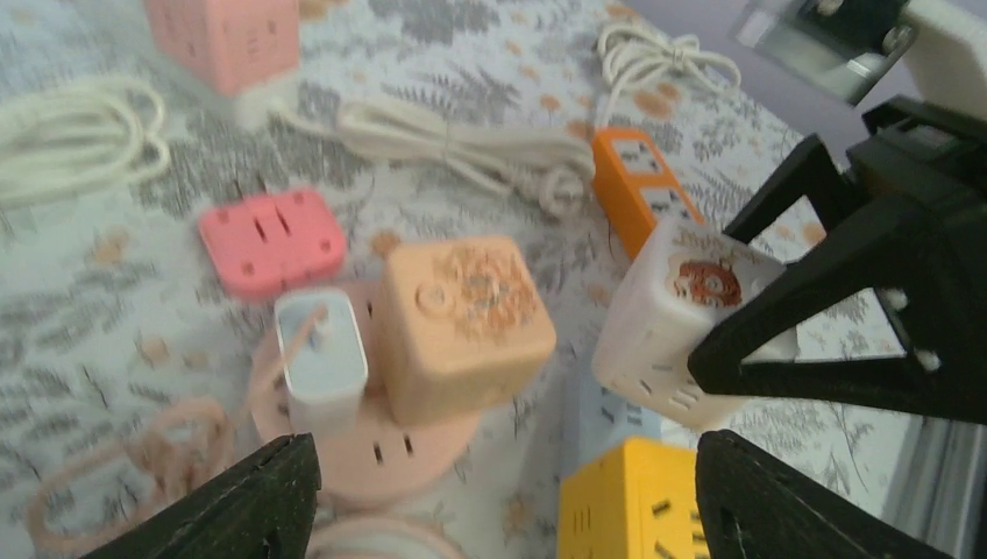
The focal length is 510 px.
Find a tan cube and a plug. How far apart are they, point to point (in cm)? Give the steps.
Tan cube: pixel (463, 346), depth ≈ 17.5 cm
Plug: pixel (327, 367), depth ≈ 17.4 cm
Offset in the image plane ≈ 4.8 cm
Depth offset = 17.5 - 17.4 = 0.1 cm
Distance = √(offset in the image plane² + depth offset²) = √(4.8² + 0.1²) = 4.8 cm
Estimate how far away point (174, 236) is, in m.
0.264
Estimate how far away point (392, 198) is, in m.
0.323
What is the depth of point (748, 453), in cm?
7.8
